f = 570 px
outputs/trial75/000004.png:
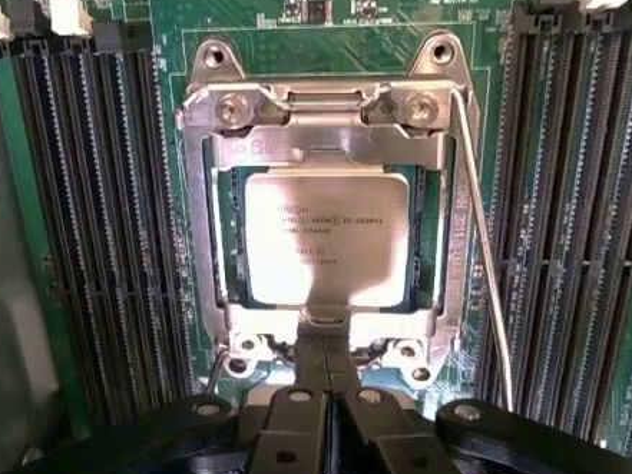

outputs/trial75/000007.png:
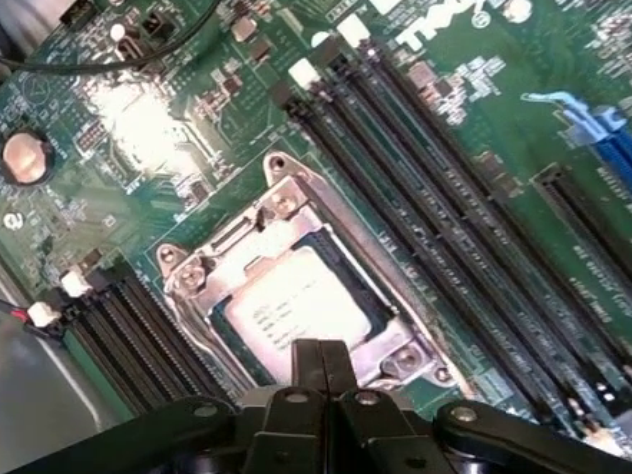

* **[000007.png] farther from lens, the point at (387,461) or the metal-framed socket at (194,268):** the metal-framed socket at (194,268)
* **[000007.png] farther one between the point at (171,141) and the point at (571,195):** the point at (171,141)
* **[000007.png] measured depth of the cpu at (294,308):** 8.0 inches
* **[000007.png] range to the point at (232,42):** 7.7 inches
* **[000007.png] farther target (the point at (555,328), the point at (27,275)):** the point at (27,275)
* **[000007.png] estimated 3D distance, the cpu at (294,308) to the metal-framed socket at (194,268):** 1.6 inches
